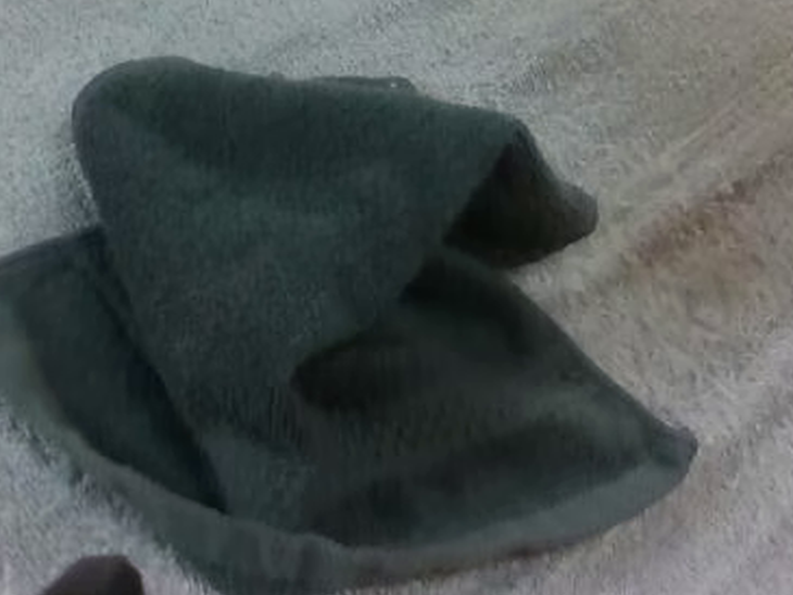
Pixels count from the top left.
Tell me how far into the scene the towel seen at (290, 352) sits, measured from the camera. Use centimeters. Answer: Maybe 35.3 cm.
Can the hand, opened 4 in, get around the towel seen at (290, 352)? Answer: no
